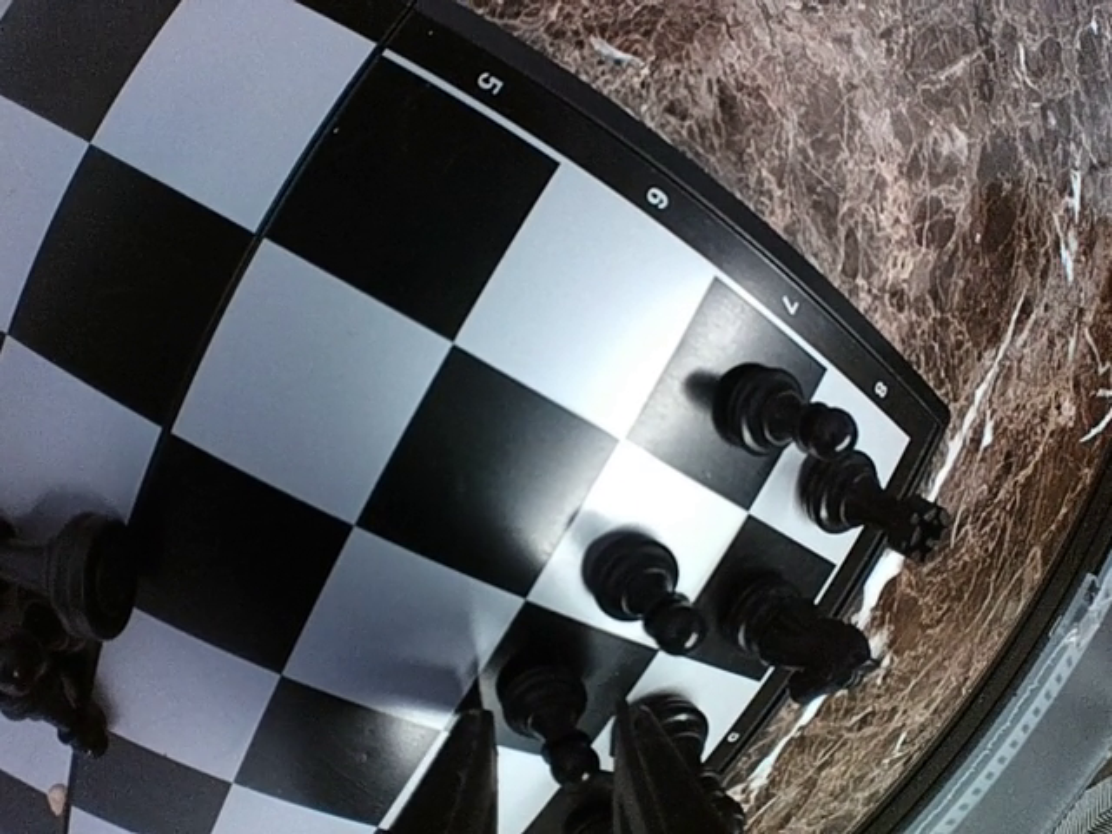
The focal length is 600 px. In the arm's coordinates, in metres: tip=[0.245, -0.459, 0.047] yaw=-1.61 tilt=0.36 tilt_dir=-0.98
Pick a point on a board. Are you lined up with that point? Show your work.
Board: pixel (376, 317)
Spot straight below the gripper: (555, 735)
Offset right in the image ≈ -0.023 m
Offset up in the image ≈ 0.070 m
Image right, in the arm's axes = (cos(yaw), sin(yaw)) = (cos(-1.61), sin(-1.61)) = (-0.039, -0.999)
Image up, in the arm's axes = (-sin(yaw), cos(yaw)) = (0.999, -0.039)
Move = offset right × image right + offset up × image up = -0.023 × (-0.039, -0.999) + 0.070 × (0.999, -0.039) = (0.071, 0.020) m
New position = tip + move = (0.245, -0.459) + (0.071, 0.020) = (0.316, -0.439) m
Length of the move = √(0.071² + 0.020²) = 0.074 m
Lined up (within 0.02 m)? 0.074 ≥ 0.02, so no
